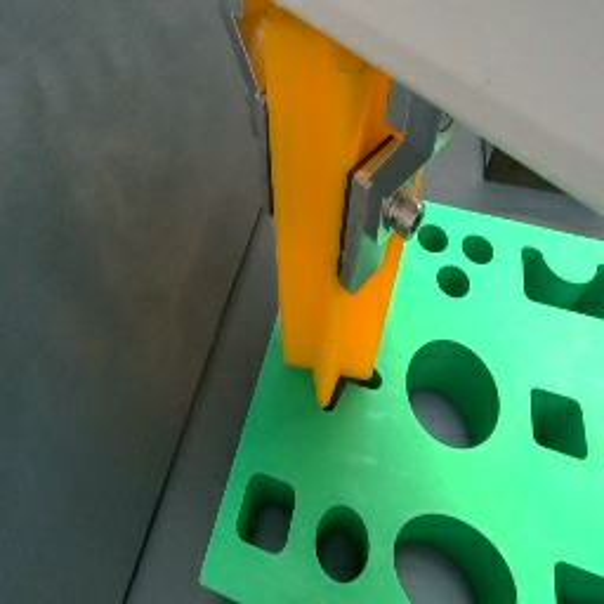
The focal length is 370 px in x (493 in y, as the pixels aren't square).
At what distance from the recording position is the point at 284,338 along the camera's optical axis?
0.187 m

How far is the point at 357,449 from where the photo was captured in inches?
7.98

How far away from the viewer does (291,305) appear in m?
0.169

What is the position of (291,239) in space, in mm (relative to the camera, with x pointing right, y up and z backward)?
(-1, 19, -144)

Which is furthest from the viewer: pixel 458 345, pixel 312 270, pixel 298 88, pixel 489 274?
pixel 489 274

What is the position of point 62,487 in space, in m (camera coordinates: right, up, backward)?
(-0.128, -0.075, -0.201)

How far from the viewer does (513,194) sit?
1.177 ft

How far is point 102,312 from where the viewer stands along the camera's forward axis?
23.4 cm

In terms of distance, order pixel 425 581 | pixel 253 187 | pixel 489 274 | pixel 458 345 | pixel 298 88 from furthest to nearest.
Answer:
1. pixel 253 187
2. pixel 489 274
3. pixel 458 345
4. pixel 425 581
5. pixel 298 88

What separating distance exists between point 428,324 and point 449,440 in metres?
0.061

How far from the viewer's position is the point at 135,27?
29.2 cm

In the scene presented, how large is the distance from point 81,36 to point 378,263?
10.02 inches

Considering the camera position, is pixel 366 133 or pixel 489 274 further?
pixel 489 274

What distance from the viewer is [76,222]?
233mm

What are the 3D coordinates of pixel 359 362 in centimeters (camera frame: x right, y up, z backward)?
(3.4, -2.2, -19.1)

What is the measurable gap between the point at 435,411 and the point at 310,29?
0.700ft

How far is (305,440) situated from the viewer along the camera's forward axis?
0.206 metres

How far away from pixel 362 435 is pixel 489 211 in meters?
0.240

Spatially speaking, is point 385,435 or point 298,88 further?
point 385,435

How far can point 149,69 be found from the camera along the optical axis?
0.294m

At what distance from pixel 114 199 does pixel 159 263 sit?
1.72 inches

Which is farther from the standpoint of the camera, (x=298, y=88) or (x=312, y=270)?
(x=312, y=270)

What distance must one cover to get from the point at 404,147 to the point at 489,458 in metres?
0.150
